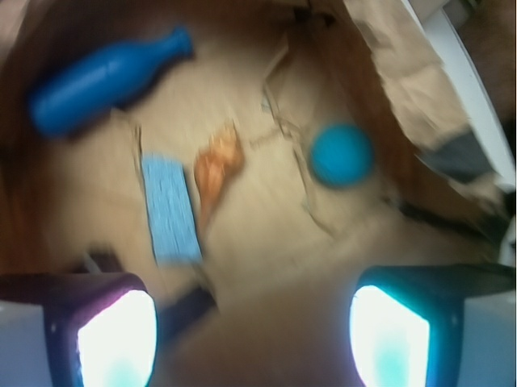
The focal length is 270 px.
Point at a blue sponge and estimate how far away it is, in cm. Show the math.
Location: (170, 209)
Edge pixels: (161, 157), (178, 262)
Span in pixels = √((178 − 161)² + (262 − 157)²) = 106 px
Real span ≈ 6.7 cm
Distance from the camera = focal length × real span ÷ span in pixels = 270 × 6.7 ÷ 106 = 17.1 cm
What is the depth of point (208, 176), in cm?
17.3
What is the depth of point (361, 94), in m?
0.185
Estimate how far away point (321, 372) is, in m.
0.192
